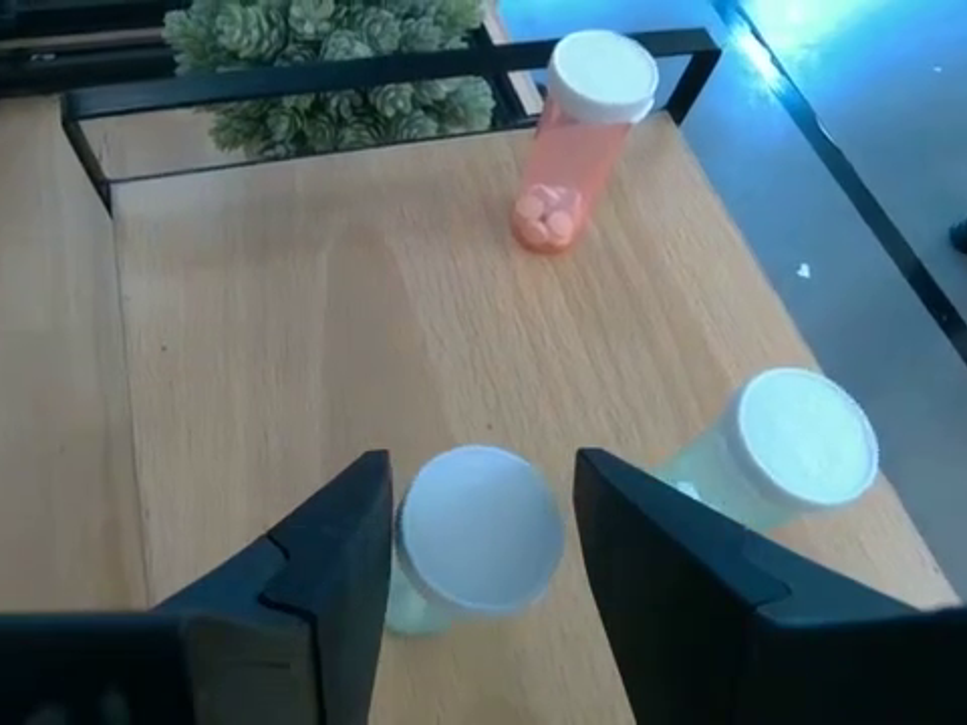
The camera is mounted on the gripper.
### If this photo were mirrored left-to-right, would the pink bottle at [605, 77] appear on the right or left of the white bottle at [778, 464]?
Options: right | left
right

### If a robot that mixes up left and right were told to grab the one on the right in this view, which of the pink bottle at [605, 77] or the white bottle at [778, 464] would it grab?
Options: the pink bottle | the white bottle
the pink bottle

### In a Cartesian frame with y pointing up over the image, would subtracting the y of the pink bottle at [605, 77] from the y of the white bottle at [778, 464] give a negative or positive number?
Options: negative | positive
negative

